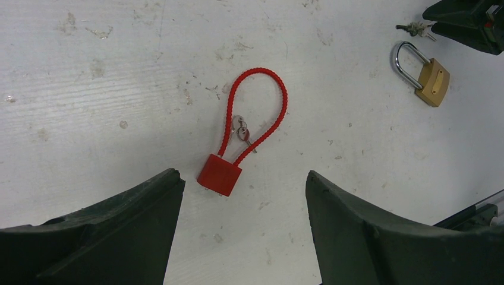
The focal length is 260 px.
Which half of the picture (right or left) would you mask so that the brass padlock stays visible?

Left.

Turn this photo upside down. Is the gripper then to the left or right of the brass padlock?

Right.

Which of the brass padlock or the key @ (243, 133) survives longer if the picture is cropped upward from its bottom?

The brass padlock.

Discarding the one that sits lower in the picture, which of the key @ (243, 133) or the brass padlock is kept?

The brass padlock.

